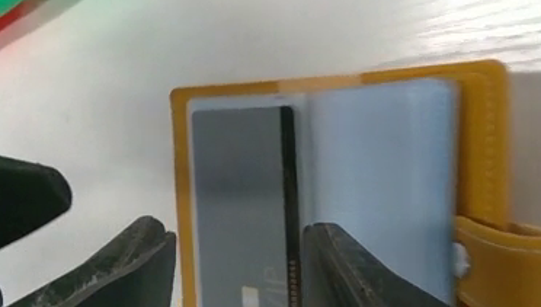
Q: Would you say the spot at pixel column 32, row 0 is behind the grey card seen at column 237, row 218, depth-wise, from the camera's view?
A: Yes.
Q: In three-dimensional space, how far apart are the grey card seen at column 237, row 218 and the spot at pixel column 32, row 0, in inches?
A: approx 7.9 in
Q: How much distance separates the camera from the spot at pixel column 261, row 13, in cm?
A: 24.6 cm, roughly.
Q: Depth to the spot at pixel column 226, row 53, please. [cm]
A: Somewhere near 26.0 cm.
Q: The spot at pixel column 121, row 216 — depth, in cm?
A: Roughly 31.9 cm from the viewpoint.
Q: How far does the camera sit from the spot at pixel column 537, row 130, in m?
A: Approximately 0.182 m.
